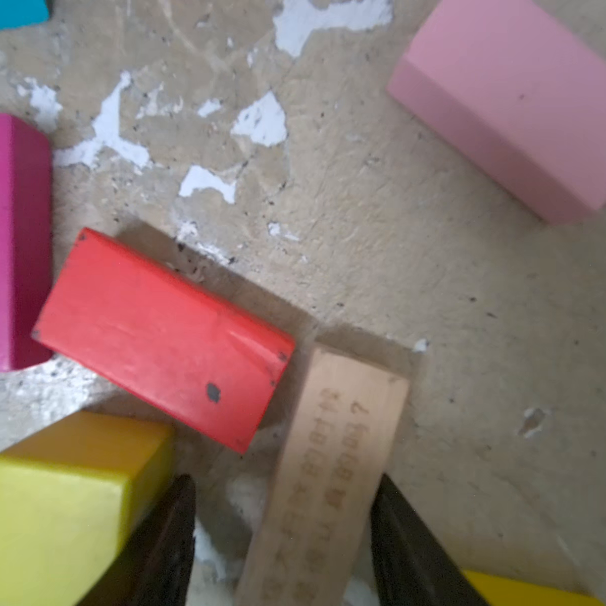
Prompt: For someone standing behind the camera and looking the same way, is the plain yellow cube @ [77, 483] to their left or right?
Response: left

Prompt: Asked to hand over the left-hand one of the two as seen in the picture, which would you give, the plain yellow cube @ [77, 483] or the pink block @ [498, 77]?
Response: the plain yellow cube

Prompt: Because of the pink block @ [498, 77], which side of the frame is the risky lane, left or right?
Response: right

